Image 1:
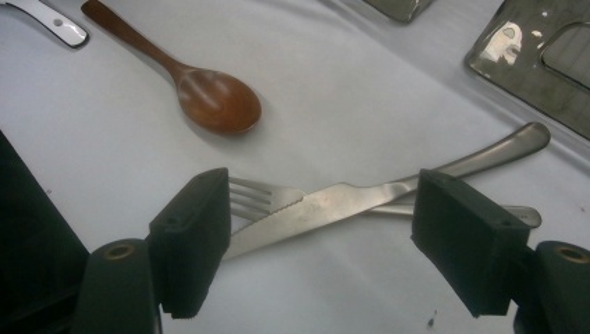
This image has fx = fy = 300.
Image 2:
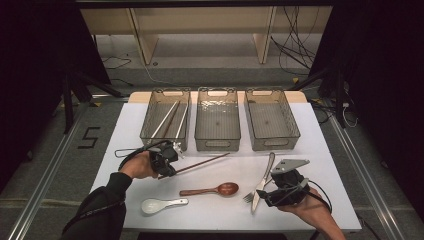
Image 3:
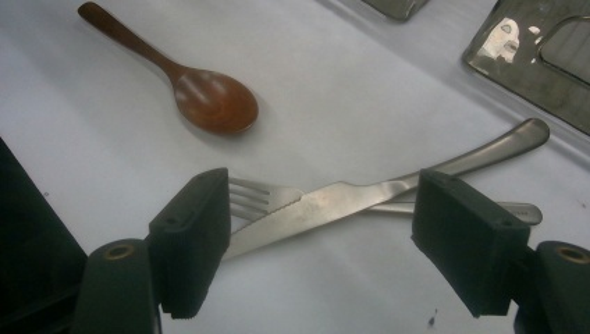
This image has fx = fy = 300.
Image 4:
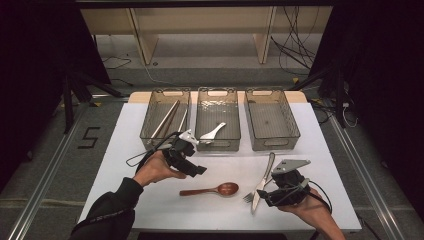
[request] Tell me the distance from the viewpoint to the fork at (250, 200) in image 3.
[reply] 0.181 meters.
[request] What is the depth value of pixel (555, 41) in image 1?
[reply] 0.165 meters.
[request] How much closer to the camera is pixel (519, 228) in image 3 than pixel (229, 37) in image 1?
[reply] 0.164 meters.
